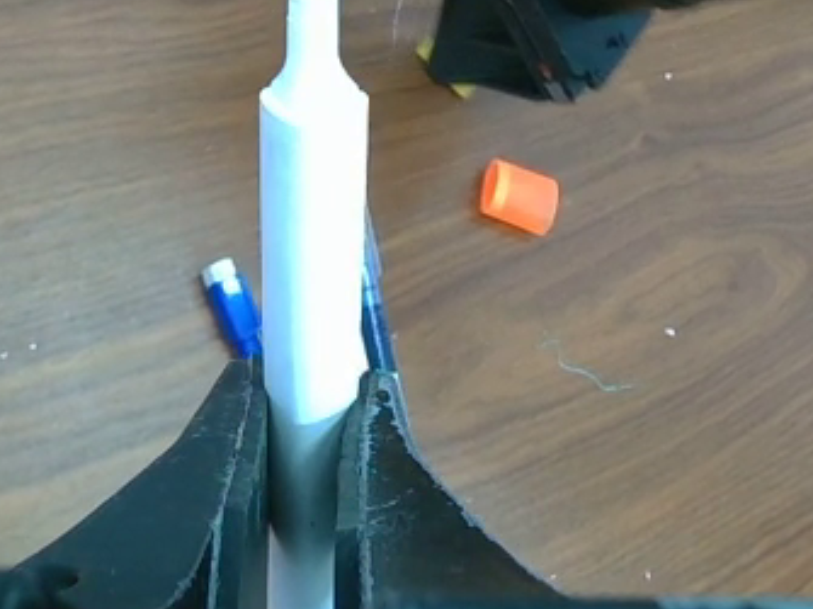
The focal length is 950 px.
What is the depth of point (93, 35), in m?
0.365
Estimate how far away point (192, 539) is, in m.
0.081
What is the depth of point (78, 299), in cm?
33.3
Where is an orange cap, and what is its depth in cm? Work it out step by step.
Location: (520, 197)
Edges: (483, 183), (553, 210)
Size in the image = √((553 - 483)² + (210 - 183)²) = 75 px
Actual size ≈ 3.4 cm
Depth = focal length × actual size / size in the image = 950 × 3.4 / 75 = 43.1 cm
